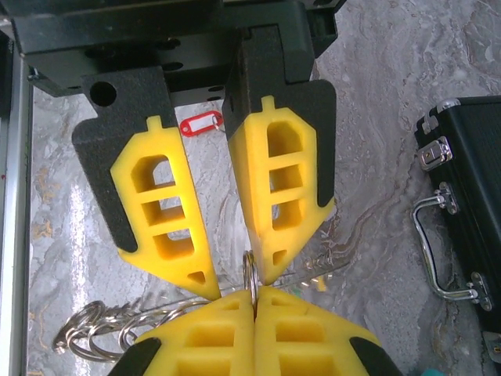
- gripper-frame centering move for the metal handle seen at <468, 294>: 20.8 cm to the right, then 14.4 cm down.
